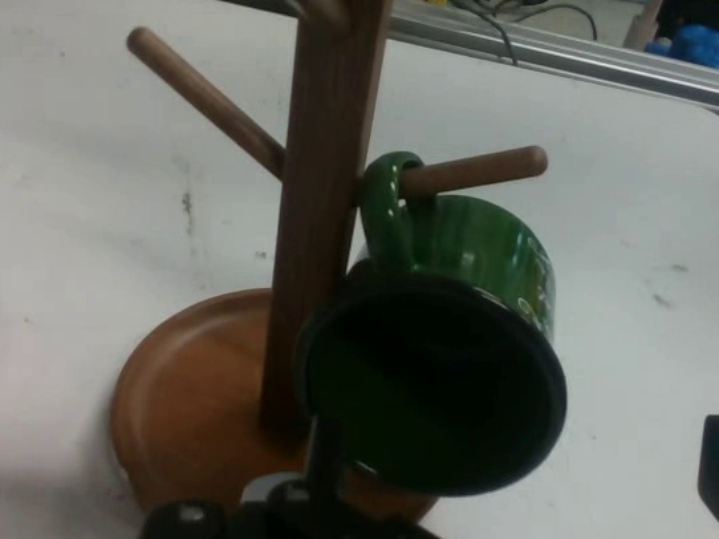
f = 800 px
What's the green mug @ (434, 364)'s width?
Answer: approximately 0.076 m
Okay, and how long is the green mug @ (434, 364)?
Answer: approximately 0.108 m
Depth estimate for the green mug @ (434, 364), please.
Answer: approximately 0.329 m
